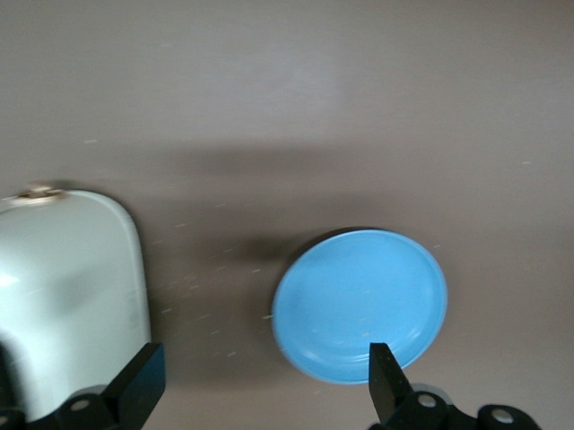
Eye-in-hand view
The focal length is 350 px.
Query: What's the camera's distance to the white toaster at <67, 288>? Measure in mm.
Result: 241 millimeters
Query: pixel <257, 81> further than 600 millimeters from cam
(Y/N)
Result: N
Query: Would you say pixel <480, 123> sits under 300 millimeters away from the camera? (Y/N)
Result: N
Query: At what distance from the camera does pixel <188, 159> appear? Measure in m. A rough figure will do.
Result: 0.36 meters
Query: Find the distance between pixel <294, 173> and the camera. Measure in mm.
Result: 370 millimeters
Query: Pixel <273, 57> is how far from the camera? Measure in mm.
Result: 337 millimeters
